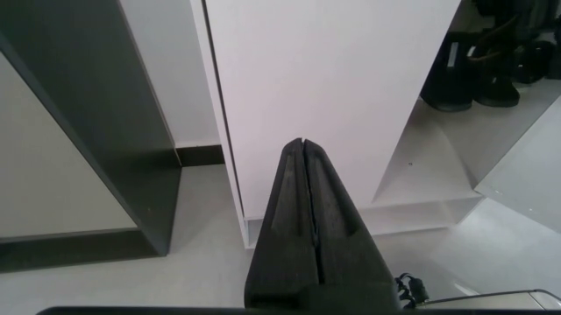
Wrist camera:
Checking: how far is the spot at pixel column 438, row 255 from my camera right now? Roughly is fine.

65 centimeters

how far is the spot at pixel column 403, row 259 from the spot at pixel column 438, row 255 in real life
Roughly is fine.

8 centimeters

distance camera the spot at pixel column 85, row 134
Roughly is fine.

37 centimeters

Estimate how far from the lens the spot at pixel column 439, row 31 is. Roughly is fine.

31 centimeters

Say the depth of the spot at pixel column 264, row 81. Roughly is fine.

33 centimeters

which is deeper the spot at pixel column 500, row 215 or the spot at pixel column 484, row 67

the spot at pixel column 500, row 215

